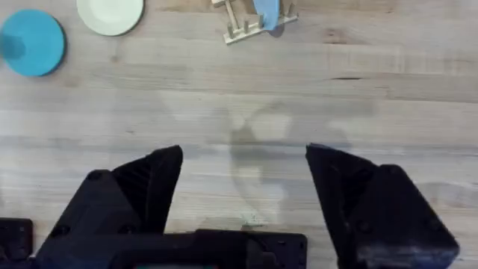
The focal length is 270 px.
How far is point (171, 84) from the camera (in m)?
0.478
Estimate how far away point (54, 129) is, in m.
0.487
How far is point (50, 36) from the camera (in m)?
0.474
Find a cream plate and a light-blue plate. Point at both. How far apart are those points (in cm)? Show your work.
Cream plate: pixel (110, 16), depth ≈ 47.0 cm
Light-blue plate: pixel (32, 36), depth ≈ 47.6 cm
Gap in the image plane ≈ 14.3 cm
Depth gap = 47.6 − 47.0 = 0.6 cm
Straight-line distance = √(gap in the image plane² + depth gap²) = √(14.3² + 0.6²) = 14.3 cm
